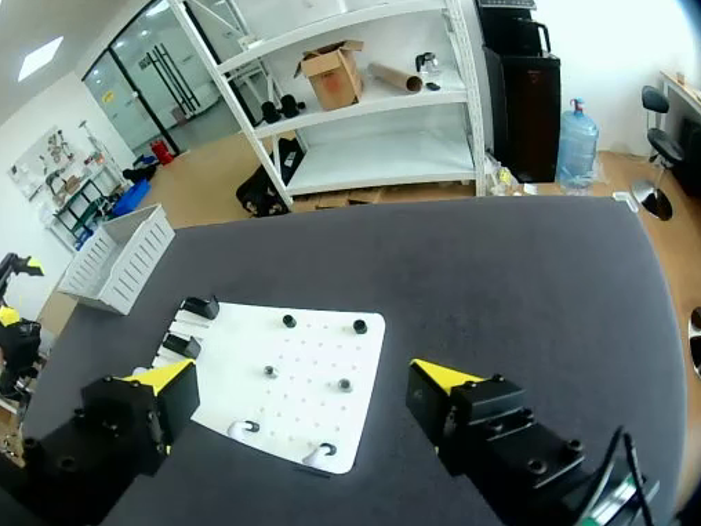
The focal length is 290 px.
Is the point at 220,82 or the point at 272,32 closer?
the point at 220,82

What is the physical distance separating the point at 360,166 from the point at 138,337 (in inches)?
57.26

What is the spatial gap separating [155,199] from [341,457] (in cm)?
360.5

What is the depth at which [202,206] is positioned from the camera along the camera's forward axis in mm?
2244

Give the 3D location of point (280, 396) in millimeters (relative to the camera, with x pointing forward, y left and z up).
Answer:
(260, 65, -132)

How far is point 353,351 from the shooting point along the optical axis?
27.5 centimetres

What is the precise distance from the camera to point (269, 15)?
115.2 cm

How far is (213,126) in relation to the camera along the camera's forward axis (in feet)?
10.959

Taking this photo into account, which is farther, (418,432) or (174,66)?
(174,66)

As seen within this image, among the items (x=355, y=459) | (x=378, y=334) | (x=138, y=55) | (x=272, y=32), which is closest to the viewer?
(x=355, y=459)

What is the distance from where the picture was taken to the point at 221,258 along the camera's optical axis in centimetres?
43.7

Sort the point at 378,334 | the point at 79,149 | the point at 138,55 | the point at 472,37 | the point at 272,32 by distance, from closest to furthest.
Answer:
the point at 378,334 < the point at 472,37 < the point at 272,32 < the point at 138,55 < the point at 79,149

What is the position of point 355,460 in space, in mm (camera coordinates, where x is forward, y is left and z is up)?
(209, -10, -168)

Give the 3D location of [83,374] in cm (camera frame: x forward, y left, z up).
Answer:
(34.4, 49.2, -21.7)

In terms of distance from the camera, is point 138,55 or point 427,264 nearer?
point 427,264

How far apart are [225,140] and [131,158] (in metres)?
2.162

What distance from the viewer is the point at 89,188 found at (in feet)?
8.914

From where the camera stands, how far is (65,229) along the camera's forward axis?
2348 mm

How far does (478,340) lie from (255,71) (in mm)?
3596

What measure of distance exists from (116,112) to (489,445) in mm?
5316

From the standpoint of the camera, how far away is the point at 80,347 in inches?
15.70

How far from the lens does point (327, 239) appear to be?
0.394 meters

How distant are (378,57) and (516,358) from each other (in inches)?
64.62
